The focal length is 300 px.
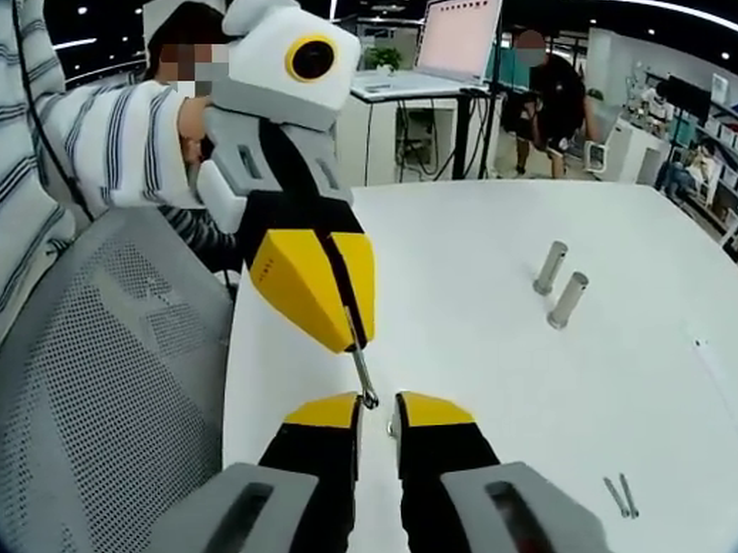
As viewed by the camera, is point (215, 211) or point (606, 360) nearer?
point (215, 211)

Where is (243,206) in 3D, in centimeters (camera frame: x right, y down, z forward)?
(-4.8, -2.6, 10.7)

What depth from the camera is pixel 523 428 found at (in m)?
0.204

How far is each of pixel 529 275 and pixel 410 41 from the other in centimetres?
529.4

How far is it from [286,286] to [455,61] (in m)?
0.675

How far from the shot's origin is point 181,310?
252 mm

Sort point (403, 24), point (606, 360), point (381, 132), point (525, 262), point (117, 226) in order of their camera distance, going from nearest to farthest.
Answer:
point (117, 226) → point (606, 360) → point (525, 262) → point (381, 132) → point (403, 24)

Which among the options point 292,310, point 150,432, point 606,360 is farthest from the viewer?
point 606,360

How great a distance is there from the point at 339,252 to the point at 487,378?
0.198m

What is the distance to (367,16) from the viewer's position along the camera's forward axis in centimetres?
376.1

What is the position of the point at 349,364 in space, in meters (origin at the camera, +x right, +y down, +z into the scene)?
(-0.017, 0.079, 0.261)

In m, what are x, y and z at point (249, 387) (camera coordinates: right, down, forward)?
(-0.105, 0.099, 0.240)

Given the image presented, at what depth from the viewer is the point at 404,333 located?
286 millimetres

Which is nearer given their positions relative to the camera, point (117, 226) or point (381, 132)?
point (117, 226)

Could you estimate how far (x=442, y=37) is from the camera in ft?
1.811

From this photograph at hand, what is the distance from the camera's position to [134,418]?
0.160 meters

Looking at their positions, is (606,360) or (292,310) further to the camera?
(606,360)

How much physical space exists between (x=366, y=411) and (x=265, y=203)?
0.185m

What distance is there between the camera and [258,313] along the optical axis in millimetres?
304

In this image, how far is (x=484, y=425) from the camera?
0.211 metres

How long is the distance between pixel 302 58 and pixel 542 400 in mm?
305

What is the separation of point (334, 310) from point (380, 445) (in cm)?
15.8

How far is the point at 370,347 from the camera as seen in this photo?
27.4 centimetres
